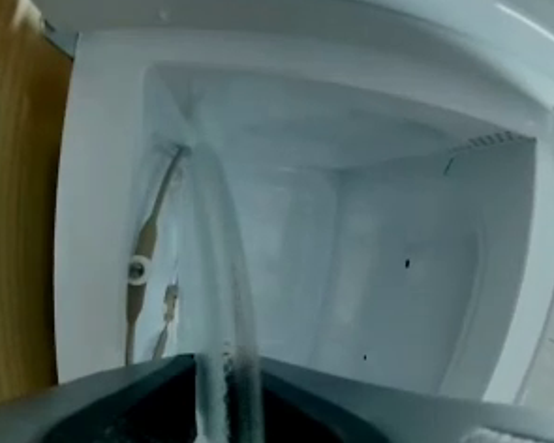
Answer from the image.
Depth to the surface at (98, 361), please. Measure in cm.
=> approximately 8.9 cm
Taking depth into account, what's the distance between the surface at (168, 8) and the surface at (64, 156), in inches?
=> approximately 2.4 in
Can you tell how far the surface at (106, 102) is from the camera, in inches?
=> approximately 3.2 in
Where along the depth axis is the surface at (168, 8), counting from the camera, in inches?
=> approximately 2.6 in
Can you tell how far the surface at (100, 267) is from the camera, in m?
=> approximately 0.087 m
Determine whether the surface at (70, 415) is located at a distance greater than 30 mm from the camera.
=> yes
